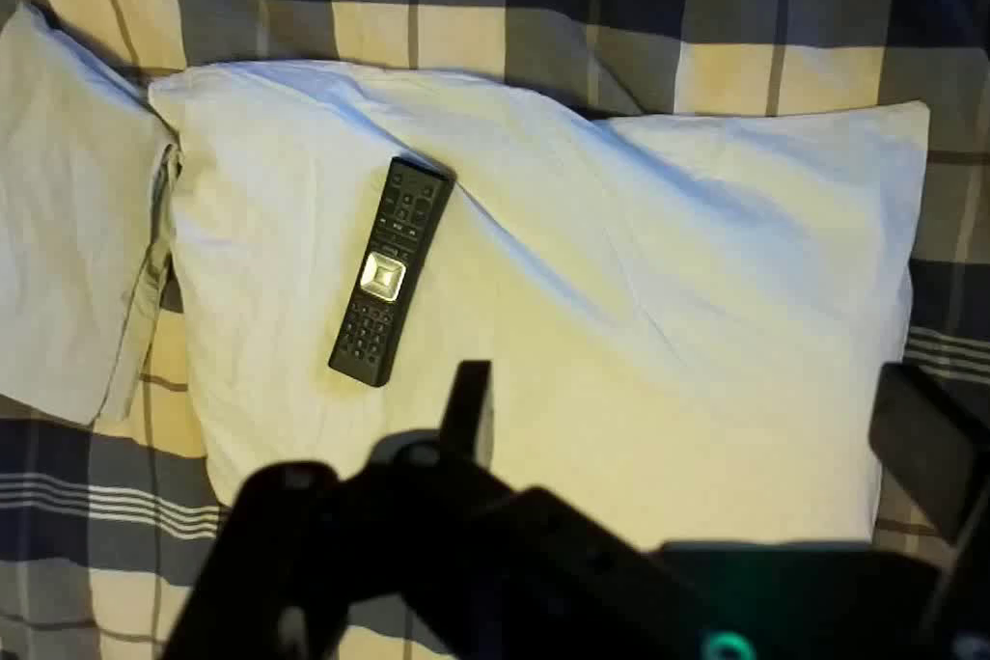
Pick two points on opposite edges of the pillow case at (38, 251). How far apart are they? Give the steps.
True size ≈ 37.8 cm
Endpoints: (5, 396), (85, 47)
Size in the image = √((85 - 5)² + (396 - 47)²) = 358 px
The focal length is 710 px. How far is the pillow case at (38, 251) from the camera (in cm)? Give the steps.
Distance = focal length × true size / size in the image = 710 × 37.8 / 358 = 75.0 cm
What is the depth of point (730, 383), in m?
0.527
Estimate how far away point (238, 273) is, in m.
0.616
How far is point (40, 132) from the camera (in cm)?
69.8
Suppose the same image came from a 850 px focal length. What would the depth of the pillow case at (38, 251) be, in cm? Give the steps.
Distance = focal length × true size / size in the image = 850 × 37.8 / 358 = 89.7 cm
